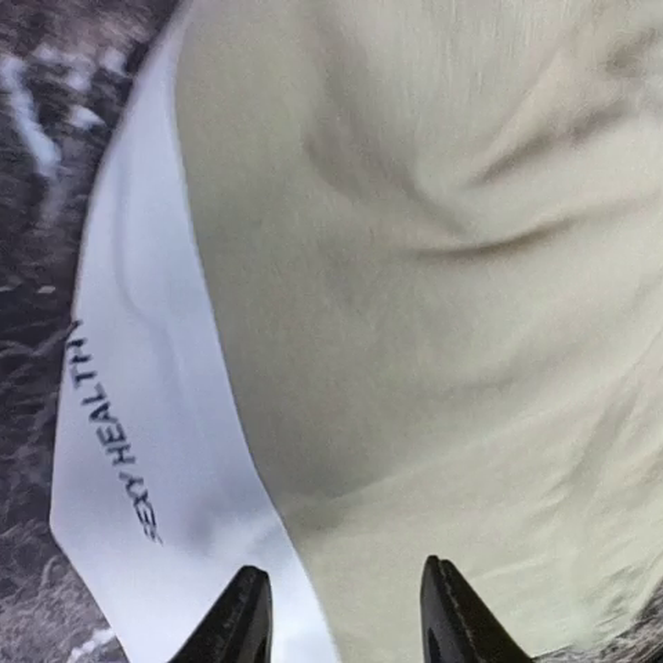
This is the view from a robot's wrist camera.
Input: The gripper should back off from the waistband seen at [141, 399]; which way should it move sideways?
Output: Right.
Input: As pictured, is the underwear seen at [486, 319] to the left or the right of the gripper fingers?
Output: Right.
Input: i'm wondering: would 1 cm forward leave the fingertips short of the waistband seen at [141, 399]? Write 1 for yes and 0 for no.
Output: 1
